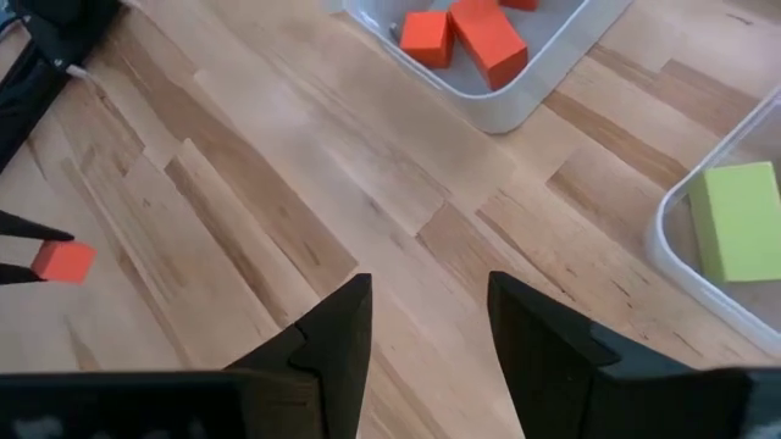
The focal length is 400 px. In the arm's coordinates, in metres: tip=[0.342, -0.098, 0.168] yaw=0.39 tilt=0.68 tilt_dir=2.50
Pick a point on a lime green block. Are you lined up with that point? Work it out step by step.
Lime green block: at (734, 190)
Going straight down, the gripper lands at: (513, 297)
Offset right in the picture ≈ 0.121 m
Offset up in the picture ≈ 0.054 m
Picture right, in the arm's axes = (cos(yaw), sin(yaw)) = (cos(0.39), sin(0.39)) = (0.925, 0.380)
Picture up, in the arm's axes = (-sin(yaw), cos(yaw)) = (-0.380, 0.925)
Move = offset right × picture right + offset up × picture up = 0.121 × (0.925, 0.380) + 0.054 × (-0.380, 0.925) = (0.091, 0.096) m
Target = tip + move = (0.342, -0.098) + (0.091, 0.096) = (0.433, -0.002) m
Distance to move = √(0.091² + 0.096²) = 0.132 m
Lined up (within 0.02 m)? 0.132 ≥ 0.02, so no
